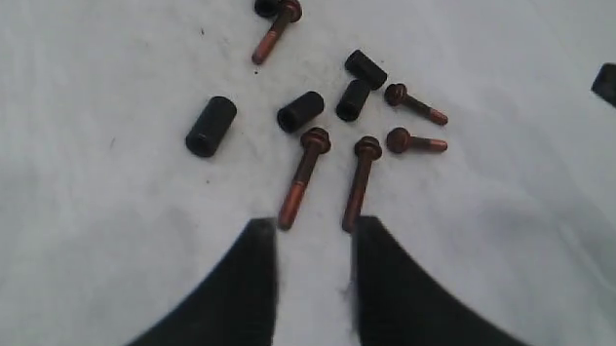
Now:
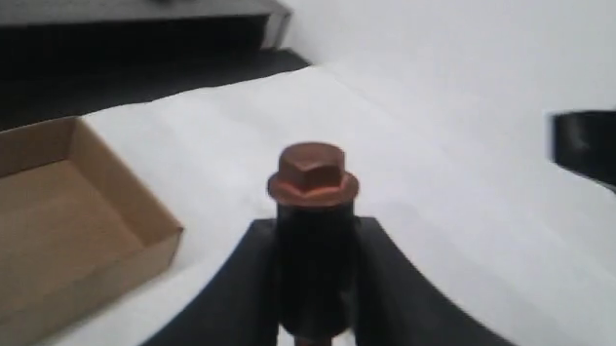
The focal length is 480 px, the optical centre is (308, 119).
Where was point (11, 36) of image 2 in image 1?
out of view
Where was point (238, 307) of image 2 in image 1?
on the gripper
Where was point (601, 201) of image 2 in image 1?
out of view
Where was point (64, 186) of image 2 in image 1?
out of view
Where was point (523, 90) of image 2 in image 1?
out of view
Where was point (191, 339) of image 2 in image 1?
on the gripper
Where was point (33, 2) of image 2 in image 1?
out of view
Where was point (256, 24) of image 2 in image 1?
out of view
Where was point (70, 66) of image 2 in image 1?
out of view
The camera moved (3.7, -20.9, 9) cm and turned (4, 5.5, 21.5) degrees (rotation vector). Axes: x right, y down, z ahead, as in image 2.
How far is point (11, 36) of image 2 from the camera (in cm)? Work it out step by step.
In image 1: out of view, so can't triangulate
Estimated depth ≈ 46.8 cm
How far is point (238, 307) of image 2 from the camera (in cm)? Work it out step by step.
In image 1: it moves with the camera, so can't triangulate
Estimated depth ≈ 7.8 cm
